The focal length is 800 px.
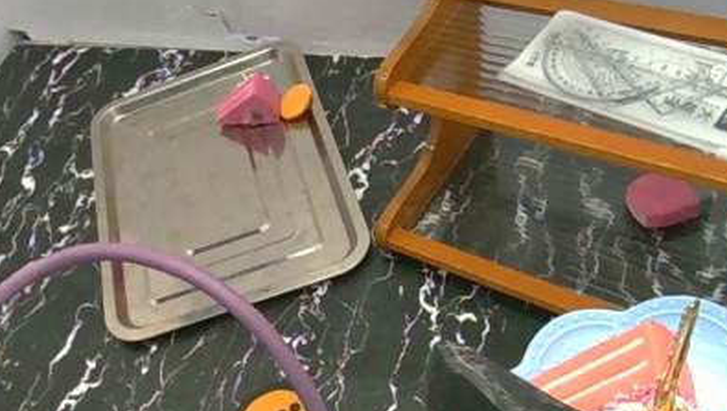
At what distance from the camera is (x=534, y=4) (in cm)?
65.4

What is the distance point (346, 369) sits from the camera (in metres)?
0.658

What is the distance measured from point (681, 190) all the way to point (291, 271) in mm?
326

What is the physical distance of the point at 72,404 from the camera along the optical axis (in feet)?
2.231

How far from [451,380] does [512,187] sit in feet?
2.055

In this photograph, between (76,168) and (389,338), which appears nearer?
(389,338)

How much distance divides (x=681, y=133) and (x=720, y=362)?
0.674 ft

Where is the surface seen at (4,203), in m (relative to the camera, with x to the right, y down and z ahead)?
(-0.411, -0.004, 0.867)

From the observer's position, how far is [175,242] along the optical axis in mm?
782

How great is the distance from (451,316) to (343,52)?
0.375 metres

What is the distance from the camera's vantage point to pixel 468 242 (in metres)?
0.720

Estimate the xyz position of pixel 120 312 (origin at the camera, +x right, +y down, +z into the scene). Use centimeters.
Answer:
(-23.2, 10.1, 73.1)

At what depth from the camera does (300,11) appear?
0.910 meters

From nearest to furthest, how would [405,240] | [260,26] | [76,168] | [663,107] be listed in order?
[663,107] < [405,240] < [76,168] < [260,26]

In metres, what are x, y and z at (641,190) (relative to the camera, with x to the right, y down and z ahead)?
(0.218, -0.010, 0.680)

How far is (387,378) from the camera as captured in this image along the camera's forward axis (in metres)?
0.646

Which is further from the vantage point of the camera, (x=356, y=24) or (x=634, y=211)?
(x=356, y=24)

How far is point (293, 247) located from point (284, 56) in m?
0.269

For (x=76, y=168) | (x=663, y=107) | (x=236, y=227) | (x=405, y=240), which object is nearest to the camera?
(x=663, y=107)

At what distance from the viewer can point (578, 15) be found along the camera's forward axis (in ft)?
2.085

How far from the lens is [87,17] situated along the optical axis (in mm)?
1027

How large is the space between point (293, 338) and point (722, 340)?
14.76 inches
